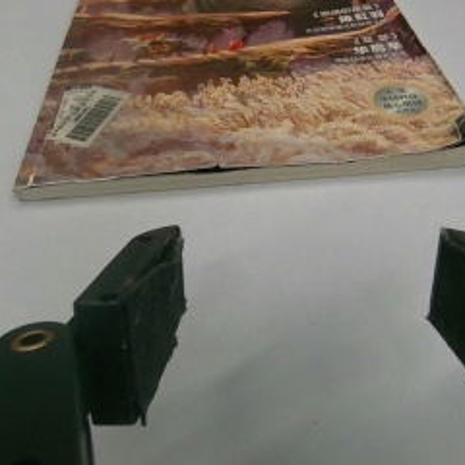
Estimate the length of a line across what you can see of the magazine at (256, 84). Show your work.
Physical size ~ 19.1 cm
Opposite edges: (44, 101), (440, 70)
Size in the image = sqrt((440 - 44)**2 + (101 - 70)**2) = 397 px
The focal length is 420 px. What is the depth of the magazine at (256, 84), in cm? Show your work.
Distance = focal length * physical size / size in the image = 420 * 19.1 / 397 = 20.2 cm
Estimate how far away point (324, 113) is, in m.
0.189
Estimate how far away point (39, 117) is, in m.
0.186
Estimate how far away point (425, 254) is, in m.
0.150
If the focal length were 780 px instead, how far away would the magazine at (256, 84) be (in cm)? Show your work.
Distance = focal length * physical size / size in the image = 780 * 19.1 / 397 = 37.5 cm
